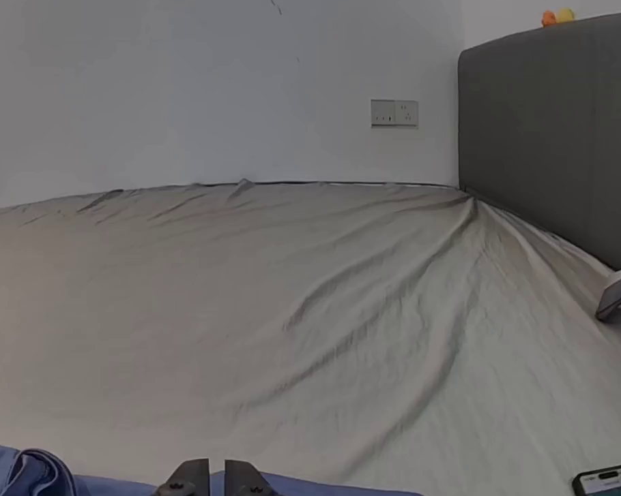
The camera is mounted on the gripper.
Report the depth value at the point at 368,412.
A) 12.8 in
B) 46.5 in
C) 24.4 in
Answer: A
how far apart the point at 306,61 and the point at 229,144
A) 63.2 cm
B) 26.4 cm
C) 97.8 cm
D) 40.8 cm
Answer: D
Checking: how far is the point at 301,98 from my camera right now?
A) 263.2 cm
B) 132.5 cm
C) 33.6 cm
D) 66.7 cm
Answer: B
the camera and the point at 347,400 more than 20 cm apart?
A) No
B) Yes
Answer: B
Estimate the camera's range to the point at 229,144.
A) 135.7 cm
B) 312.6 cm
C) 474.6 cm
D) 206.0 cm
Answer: A
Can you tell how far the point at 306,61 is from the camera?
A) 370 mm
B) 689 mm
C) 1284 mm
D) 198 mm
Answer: C
